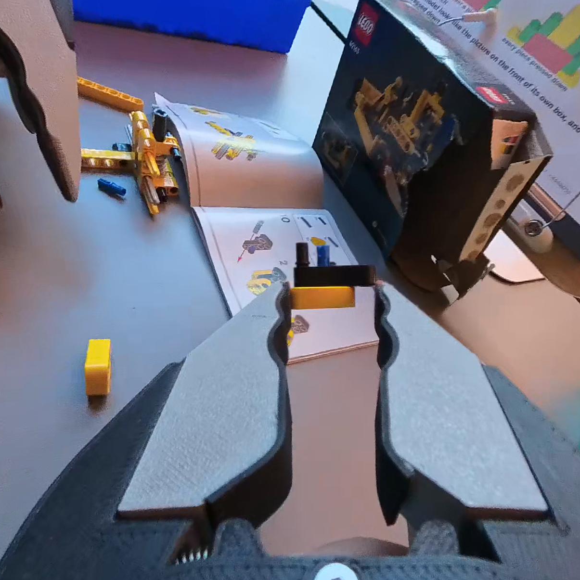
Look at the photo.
Comparing the spot at (543, 436) and the spot at (333, 547), the smaller distance from the camera belongs to the spot at (543, 436).
The camera's distance to the spot at (503, 257) comes out to 35.8 centimetres.
Between the spot at (199, 189) and the spot at (58, 371), the one closer to the camera is the spot at (58, 371).
The distance of the spot at (199, 189) from the spot at (503, 257) is about 28.3 centimetres.
From the spot at (58, 371) to the spot at (333, 547) it is 13.8 centimetres.
